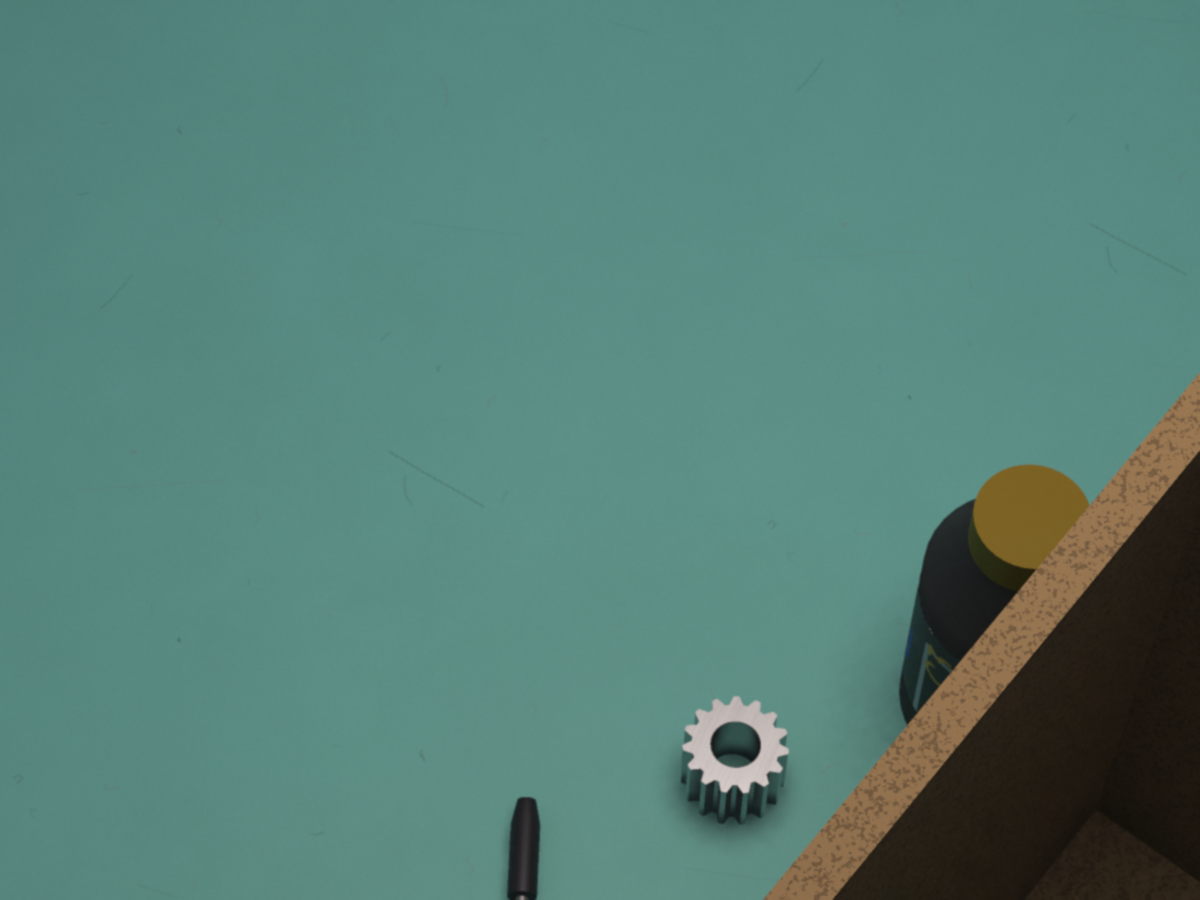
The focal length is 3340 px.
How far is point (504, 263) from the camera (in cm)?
100.6
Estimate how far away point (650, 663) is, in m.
0.941
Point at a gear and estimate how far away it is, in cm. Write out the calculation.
Location: (737, 739)
Endpoints: (725, 821), (741, 701)
Span in the image = sqrt((741 - 725)**2 + (821 - 701)**2) = 121 px
Physical span ~ 3.3 cm
Depth = focal length * physical span / span in the image = 3340 * 3.3 / 121 = 91.1 cm
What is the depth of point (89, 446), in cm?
97.4
